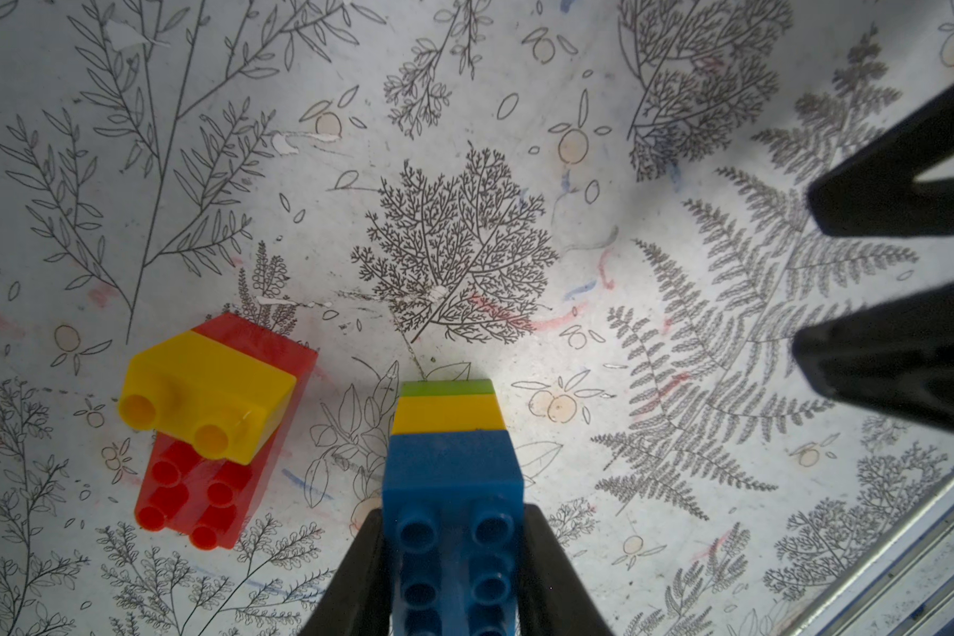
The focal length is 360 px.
1. Would pushing the small yellow plastic brick at pixel (x=203, y=392) toward the gripper mean moving it rightward in the camera's view?
Yes.
2. Someone behind the camera is looking at the green brick at pixel (x=412, y=388). Which way should they turn their head to see the small yellow plastic brick at pixel (x=203, y=392), left or right?
Left.
